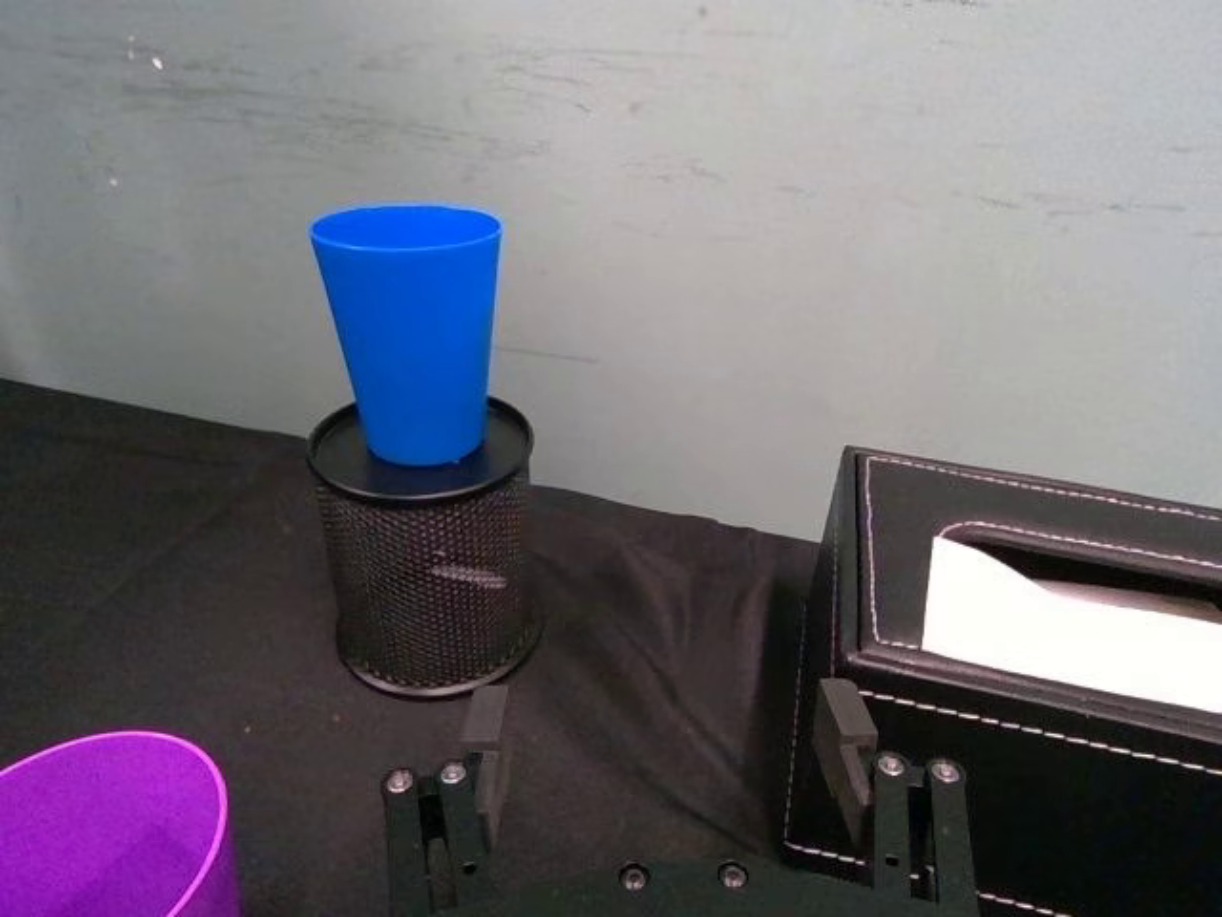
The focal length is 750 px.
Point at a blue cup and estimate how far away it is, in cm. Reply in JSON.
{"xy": [409, 268], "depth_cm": 22.8}
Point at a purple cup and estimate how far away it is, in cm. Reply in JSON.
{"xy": [117, 816], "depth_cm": 18.8}
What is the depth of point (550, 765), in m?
0.278
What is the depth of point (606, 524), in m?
0.406
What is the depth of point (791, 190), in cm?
60.6
